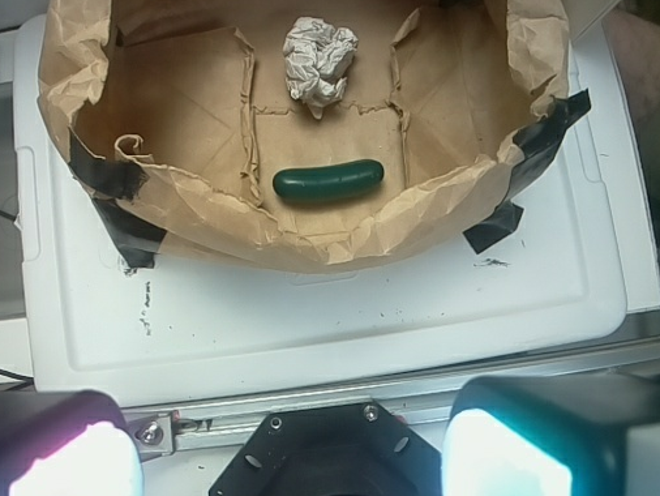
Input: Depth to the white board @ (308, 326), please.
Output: Approximately 11.3 inches
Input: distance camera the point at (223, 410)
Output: Approximately 10.8 inches
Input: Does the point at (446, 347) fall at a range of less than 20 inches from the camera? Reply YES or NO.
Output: YES
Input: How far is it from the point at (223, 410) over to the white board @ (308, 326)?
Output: Approximately 3.1 inches
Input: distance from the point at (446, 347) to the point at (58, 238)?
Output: Approximately 10.9 inches
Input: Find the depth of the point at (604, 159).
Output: Approximately 12.6 inches
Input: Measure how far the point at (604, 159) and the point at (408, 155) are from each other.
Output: Approximately 5.7 inches
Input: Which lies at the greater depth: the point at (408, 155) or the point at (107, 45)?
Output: The point at (408, 155)
